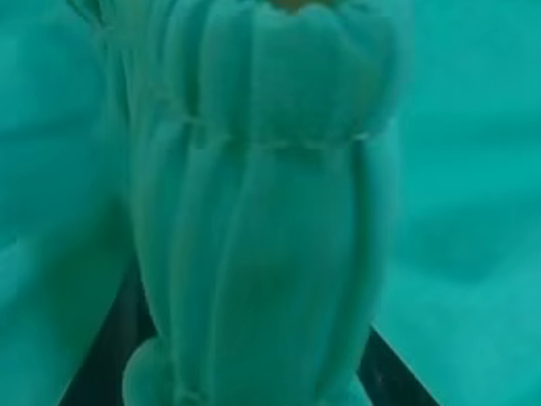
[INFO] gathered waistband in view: yep
